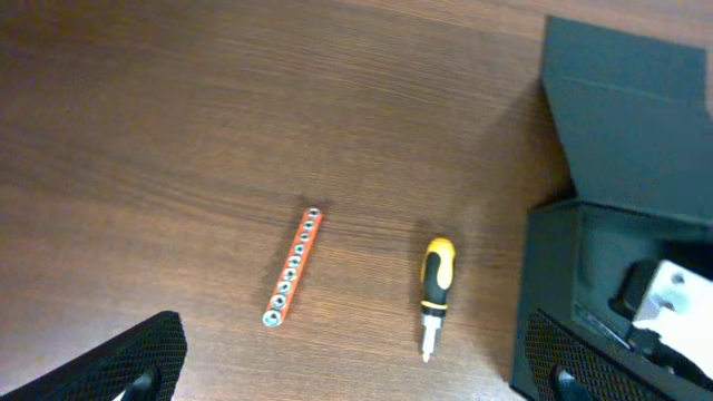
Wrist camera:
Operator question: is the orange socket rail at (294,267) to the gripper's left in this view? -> yep
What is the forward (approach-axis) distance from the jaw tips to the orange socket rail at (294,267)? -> 0.216 m
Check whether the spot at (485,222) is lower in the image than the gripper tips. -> nope
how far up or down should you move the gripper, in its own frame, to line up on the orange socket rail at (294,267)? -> 0.140 m down
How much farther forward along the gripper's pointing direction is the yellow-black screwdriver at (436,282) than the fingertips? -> 0.205 m
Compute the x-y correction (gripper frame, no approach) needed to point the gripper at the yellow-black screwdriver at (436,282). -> 0.075 m right, then 0.149 m down
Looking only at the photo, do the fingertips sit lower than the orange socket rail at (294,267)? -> yep
